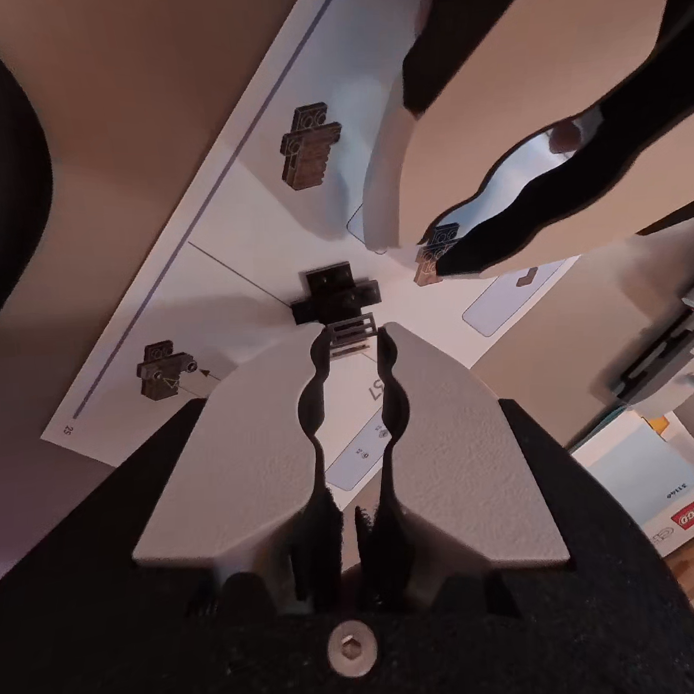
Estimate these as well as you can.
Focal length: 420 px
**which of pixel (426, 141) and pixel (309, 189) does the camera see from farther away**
pixel (309, 189)

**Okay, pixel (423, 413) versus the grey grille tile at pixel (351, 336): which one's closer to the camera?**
pixel (423, 413)

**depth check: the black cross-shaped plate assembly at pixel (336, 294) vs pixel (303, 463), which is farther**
black cross-shaped plate assembly at pixel (336, 294)

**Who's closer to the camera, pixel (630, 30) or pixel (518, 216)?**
pixel (630, 30)

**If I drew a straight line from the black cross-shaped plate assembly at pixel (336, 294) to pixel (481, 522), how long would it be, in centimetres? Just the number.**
9.9

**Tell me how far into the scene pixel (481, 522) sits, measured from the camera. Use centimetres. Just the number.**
6.8

